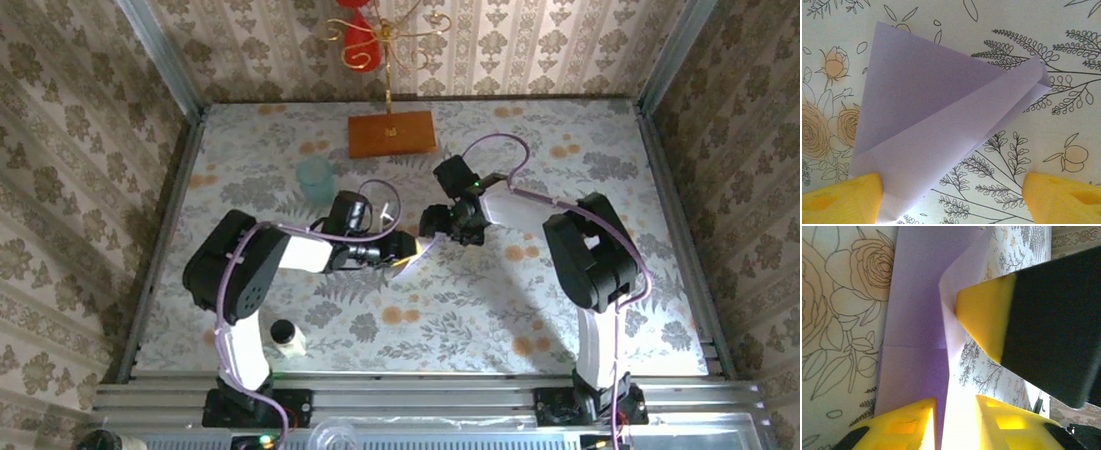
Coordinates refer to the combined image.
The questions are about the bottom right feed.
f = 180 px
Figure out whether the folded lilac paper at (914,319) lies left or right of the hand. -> The answer is left.
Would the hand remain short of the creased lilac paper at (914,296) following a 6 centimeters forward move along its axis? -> No
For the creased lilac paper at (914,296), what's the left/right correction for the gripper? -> It comes to 2.2 centimeters to the left.
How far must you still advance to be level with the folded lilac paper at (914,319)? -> 2.2 centimeters.
